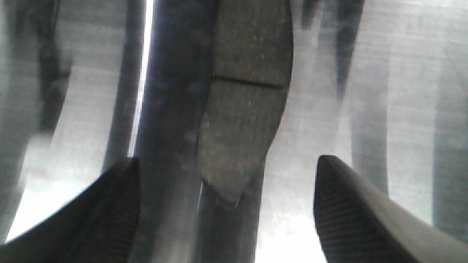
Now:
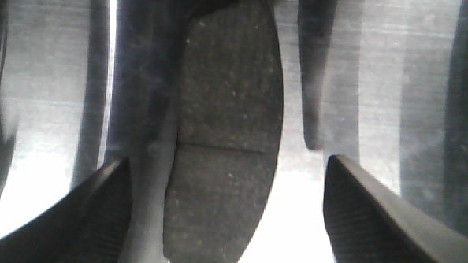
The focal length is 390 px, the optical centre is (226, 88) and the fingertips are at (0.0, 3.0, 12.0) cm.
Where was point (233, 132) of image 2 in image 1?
[253, 68]
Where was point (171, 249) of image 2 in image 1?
[201, 164]
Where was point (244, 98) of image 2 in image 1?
[262, 41]
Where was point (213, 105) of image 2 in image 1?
[239, 46]
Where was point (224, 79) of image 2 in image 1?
[248, 26]
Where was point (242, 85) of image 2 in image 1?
[261, 31]
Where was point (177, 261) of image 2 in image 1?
[205, 174]
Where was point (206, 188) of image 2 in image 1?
[230, 114]
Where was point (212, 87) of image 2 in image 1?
[239, 32]
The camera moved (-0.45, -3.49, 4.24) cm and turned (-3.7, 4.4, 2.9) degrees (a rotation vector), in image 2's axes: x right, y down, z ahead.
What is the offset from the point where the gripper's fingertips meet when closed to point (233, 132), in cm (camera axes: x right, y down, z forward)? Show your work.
Same point in image 1: (253, 68)
Lens distortion: small
Corrected for the turn = (253, 68) rotated by (3.7, -4.4, -2.9) degrees = (221, 42)
Shift in y = 42 − 132 = -90 px
Pixels from centre = 42 − 88 = -46 px
Depth = (focal length × move down − pixels from centre × move ahead) / shift = (390 × (-3.49) − (-46) × 4.24) / (-90) = (-1361.1 − (-195.04)) / (-90) = -1166.06 / (-90) = 13.0 cm
Right of the camera = (x − centre x) × depth / focal length = (233 − 226) × 13.0 / 390 = 0.2 cm
Down from the camera = (y − centre y) × depth / focal length = (132 − 88) × 13.0 / 390 = 1.5 cm
Offset = (right, down, depth) − fingertips = (0.2, 1.5, 13.0) − (0.0, 3.0, 12.0) = (0.2, -1.5, 1.0) cm
Between the fingers? maybe
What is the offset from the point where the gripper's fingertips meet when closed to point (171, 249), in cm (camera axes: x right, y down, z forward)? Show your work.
Same point in image 1: (201, 164)
Lens distortion: small
Corrected for the turn = (201, 164) rotated by (3.7, -4.4, -2.9) degrees = (174, 141)
Shift in y = 141 − 249 = -108 px
Pixels from centre = 141 − 88 = 53 px
Depth = (focal length × move down − pixels from centre × move ahead) / shift = (390 × (-3.49) − 53 × 4.24) / (-108) = (-1361.1 − 224.72) / (-108) = -1585.82 / (-108) = 14.7 cm
Right of the camera = (x − centre x) × depth / focal length = (171 − 226) × 14.7 / 390 = -2.1 cm
Down from the camera = (y − centre y) × depth / focal length = (249 − 88) × 14.7 / 390 = 6.1 cm
Offset = (right, down, depth) − fingertips = (-2.1, 6.1, 14.7) − (0.0, 3.0, 12.0) = (-2.1, 3.1, 2.7) cm
Between the fingers? no
